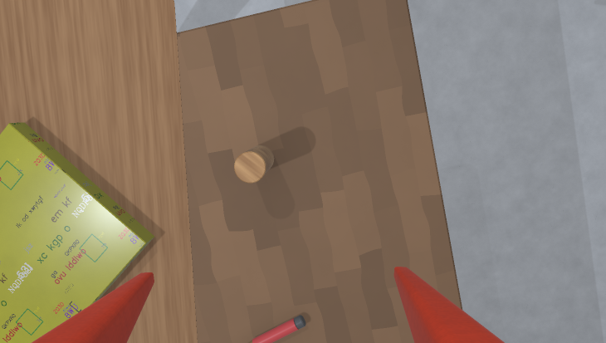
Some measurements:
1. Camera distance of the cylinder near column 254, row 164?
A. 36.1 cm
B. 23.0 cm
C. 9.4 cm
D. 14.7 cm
A
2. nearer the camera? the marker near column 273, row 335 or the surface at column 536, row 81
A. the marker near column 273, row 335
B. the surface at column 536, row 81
A
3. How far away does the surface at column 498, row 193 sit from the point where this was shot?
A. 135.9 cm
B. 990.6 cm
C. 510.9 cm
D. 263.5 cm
A
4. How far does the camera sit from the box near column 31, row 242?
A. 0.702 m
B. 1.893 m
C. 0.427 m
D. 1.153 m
C
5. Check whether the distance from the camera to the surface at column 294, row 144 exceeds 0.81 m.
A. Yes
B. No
B
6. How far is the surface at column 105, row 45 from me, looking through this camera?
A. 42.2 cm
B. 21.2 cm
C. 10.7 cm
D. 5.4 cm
A
